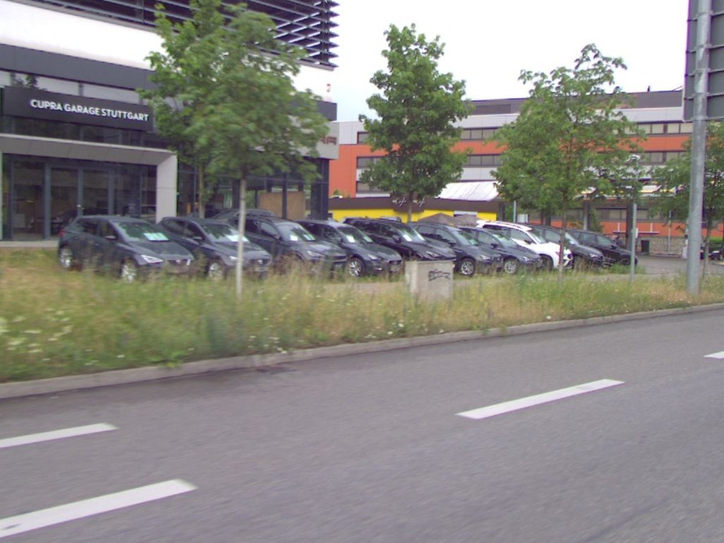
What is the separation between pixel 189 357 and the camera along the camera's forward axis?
27.2ft

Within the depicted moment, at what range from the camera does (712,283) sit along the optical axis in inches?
901

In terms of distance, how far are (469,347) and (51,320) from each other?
6114 mm

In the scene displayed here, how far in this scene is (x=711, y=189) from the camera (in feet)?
78.5

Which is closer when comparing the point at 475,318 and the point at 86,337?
the point at 86,337

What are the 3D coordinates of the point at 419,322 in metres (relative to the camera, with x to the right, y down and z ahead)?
(0.94, 0.82, 11.88)

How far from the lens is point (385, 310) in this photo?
449 inches

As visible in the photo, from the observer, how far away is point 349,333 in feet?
34.2

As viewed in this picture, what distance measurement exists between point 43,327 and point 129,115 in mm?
21450

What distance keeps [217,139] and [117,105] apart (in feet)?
63.2

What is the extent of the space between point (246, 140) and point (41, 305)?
4.37m

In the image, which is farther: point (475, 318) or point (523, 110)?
point (523, 110)

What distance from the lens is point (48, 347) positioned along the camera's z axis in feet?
24.1

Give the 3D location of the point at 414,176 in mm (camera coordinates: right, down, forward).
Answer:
(2058, -3664, 28295)

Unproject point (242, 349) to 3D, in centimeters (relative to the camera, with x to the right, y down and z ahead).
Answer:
(-154, 97, 888)

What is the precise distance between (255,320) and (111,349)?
2.41 m

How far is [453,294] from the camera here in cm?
1449

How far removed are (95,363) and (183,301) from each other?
2.15 metres

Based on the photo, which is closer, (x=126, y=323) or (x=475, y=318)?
(x=126, y=323)

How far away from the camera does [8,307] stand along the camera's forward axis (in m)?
8.01

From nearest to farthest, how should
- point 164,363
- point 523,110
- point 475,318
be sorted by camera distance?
point 164,363 < point 475,318 < point 523,110

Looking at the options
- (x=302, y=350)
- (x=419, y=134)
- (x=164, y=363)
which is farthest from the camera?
(x=419, y=134)

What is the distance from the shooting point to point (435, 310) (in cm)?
1217
